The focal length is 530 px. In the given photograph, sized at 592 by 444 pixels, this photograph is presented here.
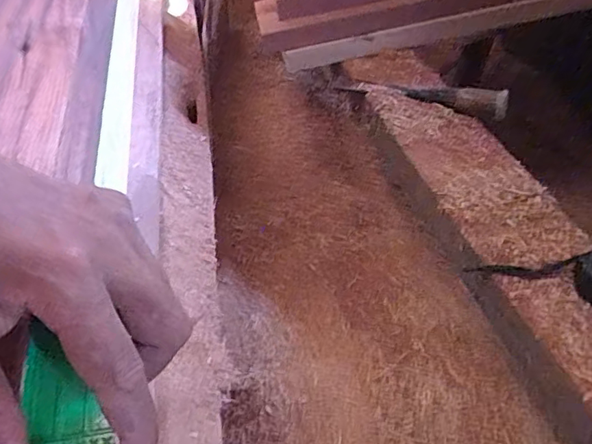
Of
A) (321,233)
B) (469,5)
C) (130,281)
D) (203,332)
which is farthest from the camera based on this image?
(321,233)

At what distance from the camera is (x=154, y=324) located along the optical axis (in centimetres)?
21.5

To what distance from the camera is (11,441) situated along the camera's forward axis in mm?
186

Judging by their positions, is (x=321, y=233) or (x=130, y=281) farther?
(x=321, y=233)

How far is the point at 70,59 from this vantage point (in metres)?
0.401

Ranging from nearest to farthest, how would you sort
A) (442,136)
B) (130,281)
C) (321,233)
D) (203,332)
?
(130,281) < (203,332) < (442,136) < (321,233)

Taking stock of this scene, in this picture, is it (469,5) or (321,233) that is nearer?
(469,5)

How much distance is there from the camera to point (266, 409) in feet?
2.119

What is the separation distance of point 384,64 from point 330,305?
14.92 inches

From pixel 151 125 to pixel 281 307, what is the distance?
1.081 feet

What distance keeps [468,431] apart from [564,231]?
24.5 cm

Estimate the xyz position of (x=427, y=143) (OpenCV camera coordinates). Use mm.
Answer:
(172, -102, 695)

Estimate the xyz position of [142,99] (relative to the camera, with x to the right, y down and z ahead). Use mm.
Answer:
(-203, -163, 708)

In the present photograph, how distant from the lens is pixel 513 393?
62.0 cm

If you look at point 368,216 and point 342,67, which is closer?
point 342,67

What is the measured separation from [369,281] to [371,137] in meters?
0.231

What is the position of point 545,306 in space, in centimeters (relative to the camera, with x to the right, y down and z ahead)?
(23.6, 8.0, 50.7)

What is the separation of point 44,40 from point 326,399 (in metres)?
0.484

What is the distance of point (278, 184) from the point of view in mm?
1017

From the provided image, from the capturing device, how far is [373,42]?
0.841 metres

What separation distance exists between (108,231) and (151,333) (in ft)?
0.146

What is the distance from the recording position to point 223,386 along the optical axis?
52.3 centimetres

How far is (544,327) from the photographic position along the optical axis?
1.627ft
